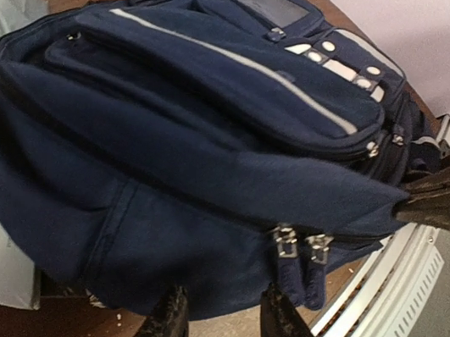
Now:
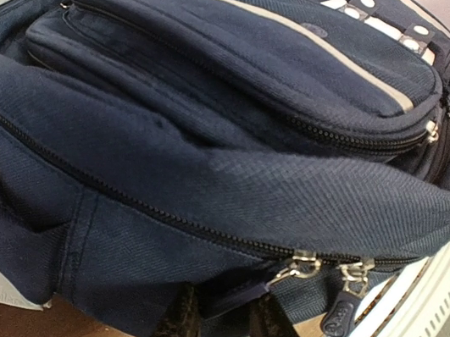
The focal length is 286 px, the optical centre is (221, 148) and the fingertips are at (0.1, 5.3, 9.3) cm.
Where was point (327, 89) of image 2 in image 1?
[296, 119]
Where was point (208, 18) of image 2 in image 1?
[208, 65]
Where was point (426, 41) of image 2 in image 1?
[377, 79]
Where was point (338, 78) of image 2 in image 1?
[302, 113]
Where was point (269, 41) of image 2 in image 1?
[254, 86]
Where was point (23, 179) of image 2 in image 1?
[67, 172]
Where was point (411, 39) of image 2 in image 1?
[364, 78]
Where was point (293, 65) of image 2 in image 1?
[273, 103]
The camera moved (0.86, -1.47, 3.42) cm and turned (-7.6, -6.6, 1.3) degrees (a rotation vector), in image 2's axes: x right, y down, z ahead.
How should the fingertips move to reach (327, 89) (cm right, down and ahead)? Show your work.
Same point in image 1: (296, 119)
Lens distortion: too large to triangulate
Depth ≈ 8.6 cm
Right of the camera ≈ 3.4 cm
Down from the camera ≈ -1.9 cm
Offset = (right, down, depth) - fingertips = (3.4, -1.9, 8.6) - (0.1, 5.3, 9.3) = (3.3, -7.2, -0.7) cm
If I closed now, would that point be between the fingertips? no
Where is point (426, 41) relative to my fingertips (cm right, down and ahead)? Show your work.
Same point in image 1: (377, 79)
Lens distortion: too large to triangulate
Depth ≈ 19.1 cm
Right of the camera ≈ 17.7 cm
Down from the camera ≈ -9.2 cm
Offset = (right, down, depth) - fingertips = (17.7, -9.2, 19.1) - (0.1, 5.3, 9.3) = (17.6, -14.5, 9.8) cm
If I closed now, would that point be between the fingertips? no
